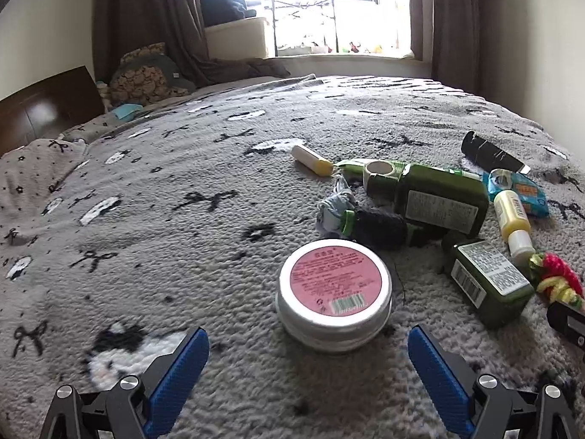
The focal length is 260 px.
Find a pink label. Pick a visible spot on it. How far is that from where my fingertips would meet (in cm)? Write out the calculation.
Where the fingertips would meet: pixel (310, 324), depth ≈ 13.1 cm
Pink label: pixel (334, 289), depth ≈ 13.9 cm
Forward = object depth - fingertip depth = 13.9 - 13.1 = 0.8 cm
Right of the fingertips ≈ 1.3 cm
Down from the fingertips ≈ -1.7 cm
Total distance = √(forward² + right² + down²) = √(0.8² + 1.3² + (-1.7)²) = 2.3 cm
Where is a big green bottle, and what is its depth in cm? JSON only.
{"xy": [441, 201], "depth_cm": 18.7}
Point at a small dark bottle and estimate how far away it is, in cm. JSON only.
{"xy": [378, 227], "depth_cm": 18.3}
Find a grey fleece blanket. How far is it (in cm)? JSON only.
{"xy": [182, 246], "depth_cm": 22.1}
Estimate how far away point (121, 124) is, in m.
0.817
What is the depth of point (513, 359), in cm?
11.6
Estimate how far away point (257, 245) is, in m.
0.209
